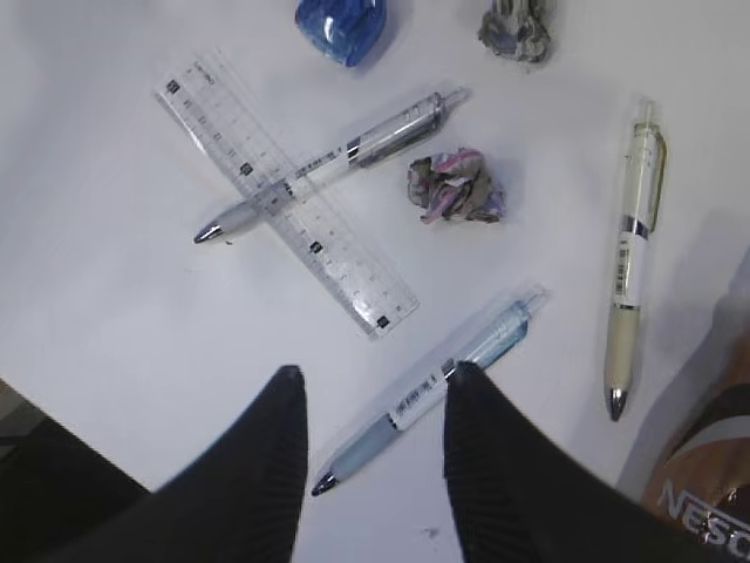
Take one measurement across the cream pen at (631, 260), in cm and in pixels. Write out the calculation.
True size ≈ 15.0 cm
Edges: (612, 420), (652, 101)
Apparent size = √((652 - 612)² + (420 - 101)²) = 321 px
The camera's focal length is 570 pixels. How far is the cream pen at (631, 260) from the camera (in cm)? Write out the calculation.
Distance = focal length × true size / apparent size = 570 × 15.0 / 321 = 26.6 cm
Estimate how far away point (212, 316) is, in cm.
29.7
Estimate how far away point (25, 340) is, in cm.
30.9
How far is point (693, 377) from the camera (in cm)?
27.4
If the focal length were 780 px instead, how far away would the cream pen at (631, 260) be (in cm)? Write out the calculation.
Distance = focal length × true size / apparent size = 780 × 15.0 / 321 = 36.4 cm
